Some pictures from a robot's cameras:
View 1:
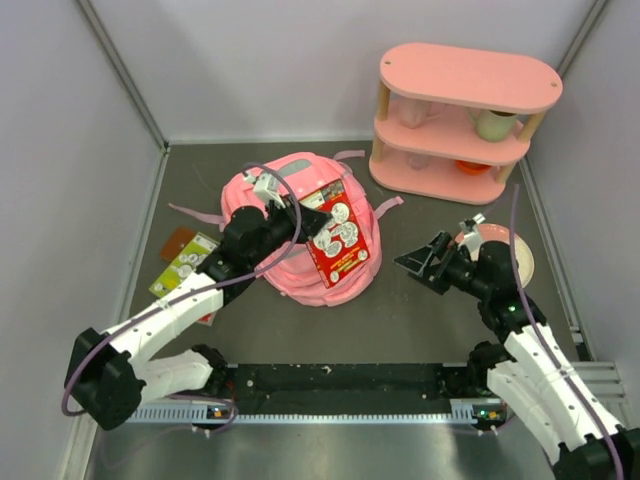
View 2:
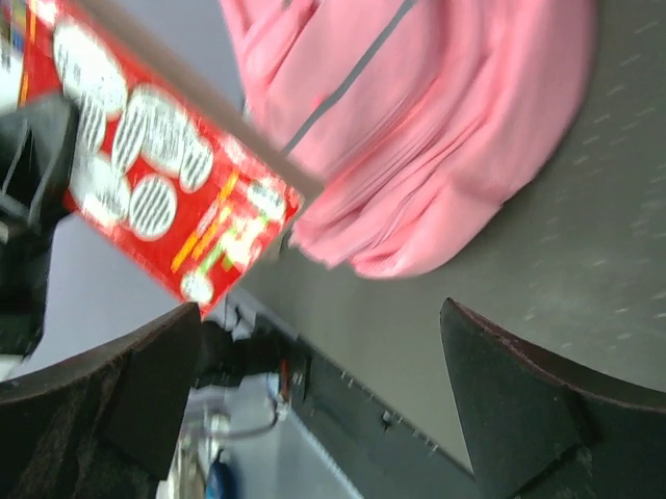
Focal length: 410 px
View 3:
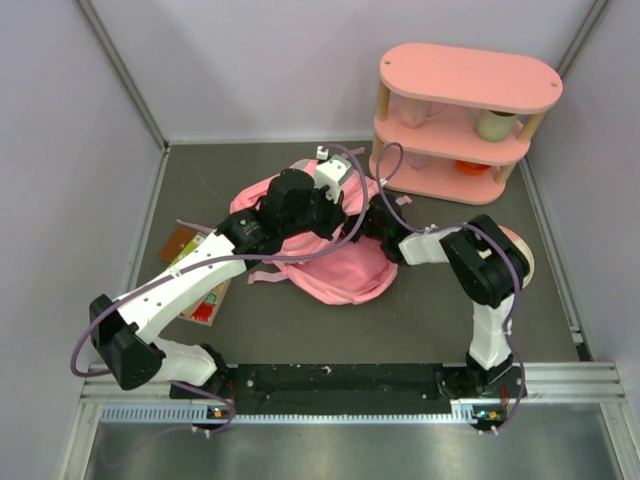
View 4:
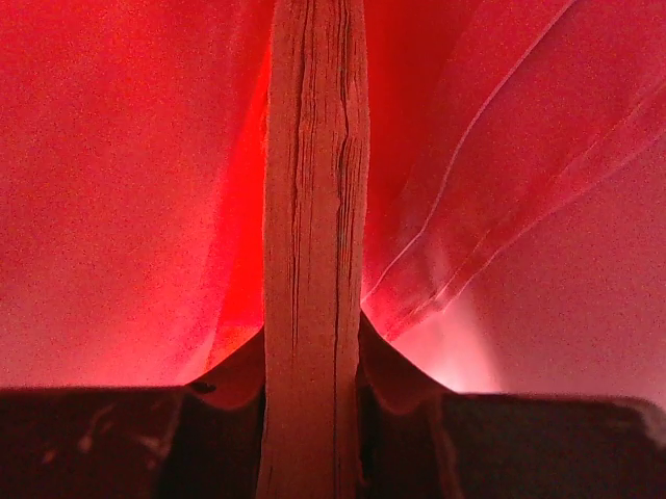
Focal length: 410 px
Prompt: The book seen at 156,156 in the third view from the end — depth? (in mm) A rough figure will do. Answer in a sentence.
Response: The book seen at 156,156 in the third view from the end has a depth from the camera of 219 millimetres.

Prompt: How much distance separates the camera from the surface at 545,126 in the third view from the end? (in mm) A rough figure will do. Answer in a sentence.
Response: Measured from the camera, the surface at 545,126 in the third view from the end is 232 millimetres away.

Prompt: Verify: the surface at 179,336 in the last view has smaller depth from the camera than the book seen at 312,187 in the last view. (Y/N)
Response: N

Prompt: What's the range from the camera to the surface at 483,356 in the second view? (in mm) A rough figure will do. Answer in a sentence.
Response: The picture puts the surface at 483,356 in the second view at a depth of 108 millimetres.

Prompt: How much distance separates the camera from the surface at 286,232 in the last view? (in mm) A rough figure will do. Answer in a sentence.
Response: The surface at 286,232 in the last view lies at roughly 75 millimetres from the camera.

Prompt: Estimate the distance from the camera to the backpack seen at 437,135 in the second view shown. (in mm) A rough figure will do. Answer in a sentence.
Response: Measured from the camera, the backpack seen at 437,135 in the second view shown is 261 millimetres away.

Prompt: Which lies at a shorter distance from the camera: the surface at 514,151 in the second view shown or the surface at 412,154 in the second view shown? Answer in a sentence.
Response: Of the two, the surface at 514,151 in the second view shown and the surface at 412,154 in the second view shown, the one nearest the camera is the surface at 514,151 in the second view shown.

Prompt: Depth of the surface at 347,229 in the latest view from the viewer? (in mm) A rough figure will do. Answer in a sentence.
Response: The surface at 347,229 in the latest view is at a depth of 77 millimetres.

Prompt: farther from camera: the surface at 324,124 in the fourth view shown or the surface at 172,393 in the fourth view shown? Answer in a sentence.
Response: Of the surface at 324,124 in the fourth view shown and the surface at 172,393 in the fourth view shown, the more remote from the camera is the surface at 324,124 in the fourth view shown.

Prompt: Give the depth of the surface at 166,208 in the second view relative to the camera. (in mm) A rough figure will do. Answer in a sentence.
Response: Looking through the camera, the surface at 166,208 in the second view is about 236 millimetres away.

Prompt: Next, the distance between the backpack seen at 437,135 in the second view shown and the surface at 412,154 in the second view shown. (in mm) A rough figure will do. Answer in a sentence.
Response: From the backpack seen at 437,135 in the second view shown to the surface at 412,154 in the second view shown it is 22 millimetres.

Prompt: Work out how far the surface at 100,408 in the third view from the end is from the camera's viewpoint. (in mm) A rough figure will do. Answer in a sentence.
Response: The z-distance from the camera to the surface at 100,408 in the third view from the end is 80 millimetres.

